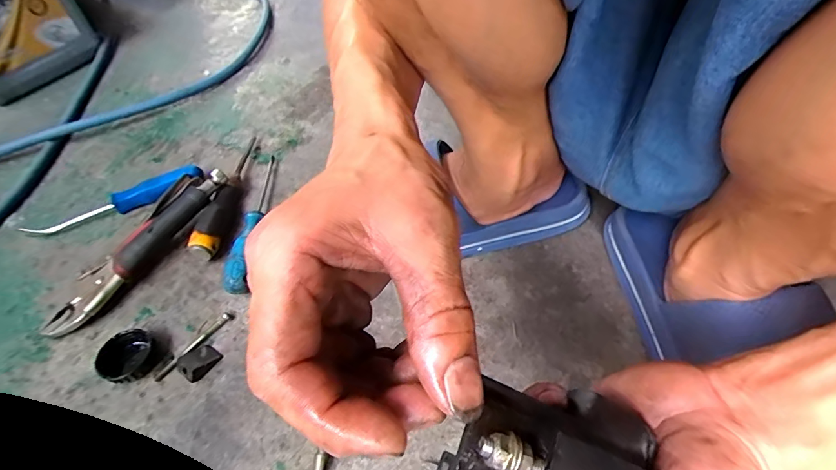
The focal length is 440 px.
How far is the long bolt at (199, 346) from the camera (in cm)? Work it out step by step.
Edge pixels: (157, 381), (233, 313)
Actual size across the view ≈ 9.1 cm
Size in the image = sqrt((233 - 157)^2 + (381 - 313)^2) = 102 px
Depth = focal length * actual size / size in the image = 440 * 9.1 / 102 = 39.3 cm
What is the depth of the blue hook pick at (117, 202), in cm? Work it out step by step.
Edge pixels: (33, 235), (203, 171)
Actual size across the view ≈ 21.0 cm
Size in the image = sqrt((203 - 33)^2 + (235 - 171)^2) = 182 px
Depth = focal length * actual size / size in the image = 440 * 21.0 / 182 = 50.8 cm
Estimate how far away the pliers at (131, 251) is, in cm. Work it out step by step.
Edge pixels: (45, 336), (217, 168)
Actual size across the view ≈ 24.9 cm
Size in the image = sqrt((217 - 45)^2 + (336 - 168)^2) = 240 px
Depth = focal length * actual size / size in the image = 440 * 24.9 / 240 = 45.6 cm
